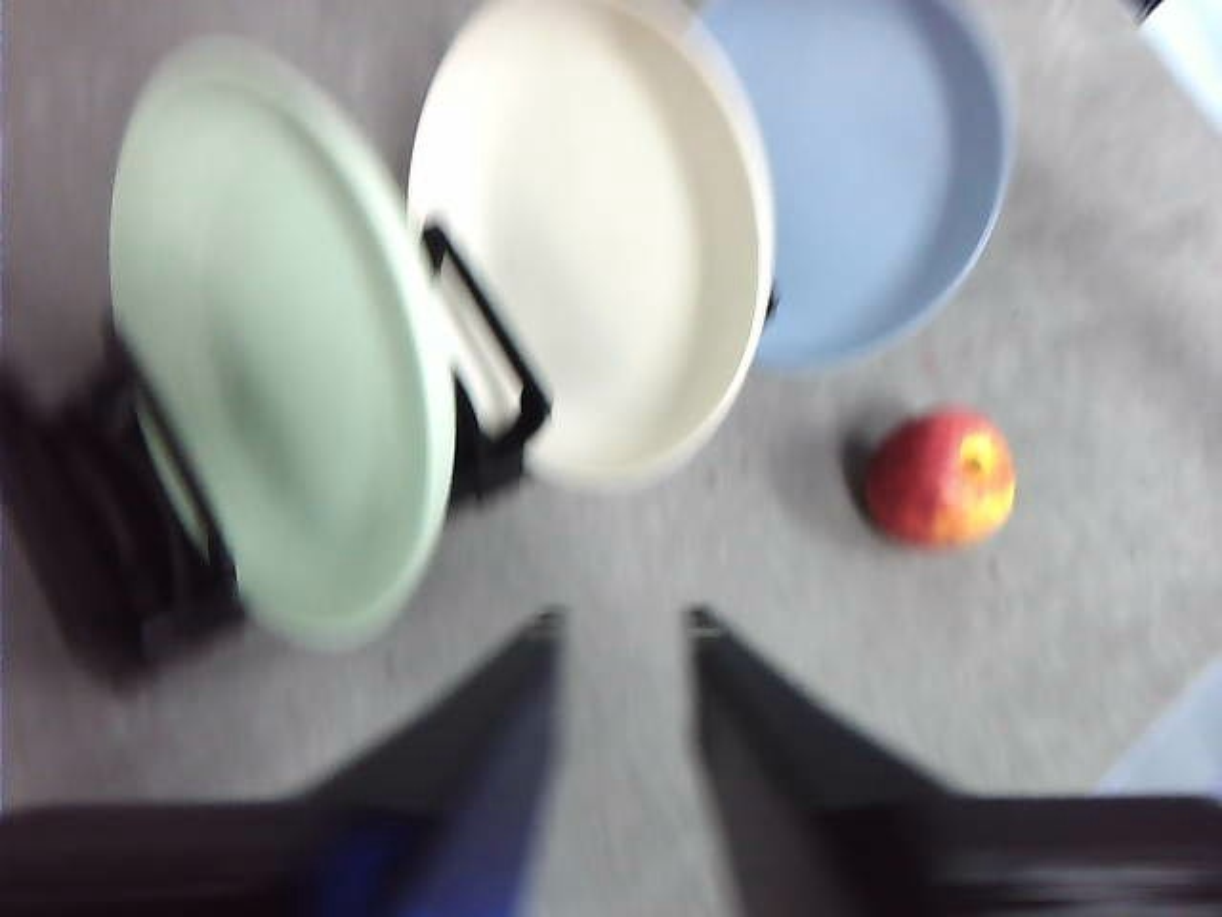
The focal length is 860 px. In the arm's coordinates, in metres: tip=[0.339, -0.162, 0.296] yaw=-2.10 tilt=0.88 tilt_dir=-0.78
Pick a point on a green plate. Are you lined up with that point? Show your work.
Green plate: pixel (277, 316)
Going straight down, the gripper lands at: (438, 818)
Offset right in the picture ≈ -0.088 m
Offset up in the picture ≈ 0.169 m
Picture right, in the arm's axes = (cos(yaw), sin(yaw)) = (cos(-2.10), sin(-2.10)) = (-0.505, -0.863)
Picture up, in the arm's axes = (-sin(yaw), cos(yaw)) = (0.863, -0.505)
Move = offset right × picture right + offset up × picture up = -0.088 × (-0.505, -0.863) + 0.169 × (0.863, -0.505) = (0.190, -0.009) m
New position = tip + move = (0.339, -0.162) + (0.190, -0.009) = (0.529, -0.171) m
Distance to move = √(0.190² + (-0.009)²) = 0.190 m
Lined up (within 0.02 m)? 0.190 ≥ 0.02, so no
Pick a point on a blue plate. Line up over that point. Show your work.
Blue plate: pixel (875, 94)
Going straight down, the gripper lands at: (438, 818)
Offset right in the picture ≈ 0.173 m
Offset up in the picture ≈ 0.330 m
Picture right, in the arm's axes = (cos(yaw), sin(yaw)) = (cos(-2.10), sin(-2.10)) = (-0.505, -0.863)
Picture up, in the arm's axes = (-sin(yaw), cos(yaw)) = (0.863, -0.505)
Move = offset right × picture right + offset up × picture up = 0.173 × (-0.505, -0.863) + 0.330 × (0.863, -0.505) = (0.197, -0.316) m
New position = tip + move = (0.339, -0.162) + (0.197, -0.316) = (0.536, -0.478) m
Distance to move = √(0.197² + (-0.316)²) = 0.372 m
Lined up already (within 0.02 m)? 0.372 ≥ 0.02, so no
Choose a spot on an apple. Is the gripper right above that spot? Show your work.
Apple: pixel (940, 476)
Going straight down, the gripper lands at: (438, 818)
Offset right in the picture ≈ 0.239 m
Offset up in the picture ≈ 0.166 m
Picture right, in the arm's axes = (cos(yaw), sin(yaw)) = (cos(-2.10), sin(-2.10)) = (-0.505, -0.863)
Picture up, in the arm's axes = (-sin(yaw), cos(yaw)) = (0.863, -0.505)
Move = offset right × picture right + offset up × picture up = 0.239 × (-0.505, -0.863) + 0.166 × (0.863, -0.505) = (0.023, -0.290) m
New position = tip + move = (0.339, -0.162) + (0.023, -0.290) = (0.362, -0.452) m
Distance to move = √(0.023² + (-0.290)²) = 0.291 m
Lined up (within 0.02 m)? 0.291 ≥ 0.02, so no
